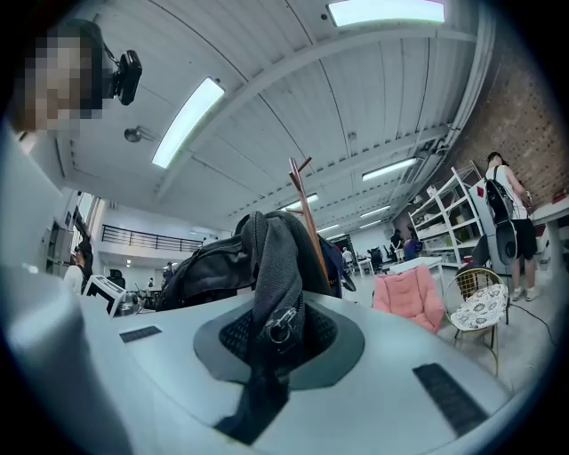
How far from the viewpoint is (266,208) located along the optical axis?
3.38 m

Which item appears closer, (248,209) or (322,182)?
(322,182)

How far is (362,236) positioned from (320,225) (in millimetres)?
1979

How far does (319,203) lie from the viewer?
404.2 cm

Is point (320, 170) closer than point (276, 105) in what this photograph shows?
No

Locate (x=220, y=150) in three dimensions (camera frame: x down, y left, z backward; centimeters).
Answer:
(-109.9, 94.6, -170.5)

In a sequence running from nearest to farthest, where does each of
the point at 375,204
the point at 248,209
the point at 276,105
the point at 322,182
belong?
the point at 276,105 → the point at 322,182 → the point at 248,209 → the point at 375,204

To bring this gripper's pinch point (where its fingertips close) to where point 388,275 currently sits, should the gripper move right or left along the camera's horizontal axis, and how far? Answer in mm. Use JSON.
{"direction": "right", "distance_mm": 1267}

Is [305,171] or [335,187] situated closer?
[305,171]

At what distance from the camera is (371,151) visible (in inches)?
84.10

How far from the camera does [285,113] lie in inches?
54.52

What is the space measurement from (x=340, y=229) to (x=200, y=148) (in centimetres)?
531.1

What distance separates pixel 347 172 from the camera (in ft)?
8.27

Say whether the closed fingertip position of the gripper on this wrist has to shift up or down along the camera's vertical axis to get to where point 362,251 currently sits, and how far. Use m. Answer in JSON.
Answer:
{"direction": "down", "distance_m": 1.047}

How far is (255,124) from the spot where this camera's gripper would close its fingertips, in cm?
194.8

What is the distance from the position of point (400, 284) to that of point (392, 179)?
11.558 feet

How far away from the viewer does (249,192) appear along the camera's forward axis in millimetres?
2872

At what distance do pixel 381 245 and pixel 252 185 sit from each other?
5.49 meters

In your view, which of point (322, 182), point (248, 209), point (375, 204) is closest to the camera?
point (322, 182)

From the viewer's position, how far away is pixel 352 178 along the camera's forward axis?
299.0 cm

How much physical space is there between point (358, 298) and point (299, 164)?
11.347 ft

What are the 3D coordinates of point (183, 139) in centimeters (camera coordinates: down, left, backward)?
(-90.2, 105.2, -105.5)

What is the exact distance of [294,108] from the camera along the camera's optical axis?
134.2 cm

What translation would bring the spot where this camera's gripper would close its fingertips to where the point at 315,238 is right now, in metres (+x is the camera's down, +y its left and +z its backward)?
(-0.001, -0.128, -0.416)

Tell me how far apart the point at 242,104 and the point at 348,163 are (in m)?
2.14

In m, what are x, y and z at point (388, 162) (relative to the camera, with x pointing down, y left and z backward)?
(-1.418, -2.330, -2.387)

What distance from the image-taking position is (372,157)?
213.3 cm
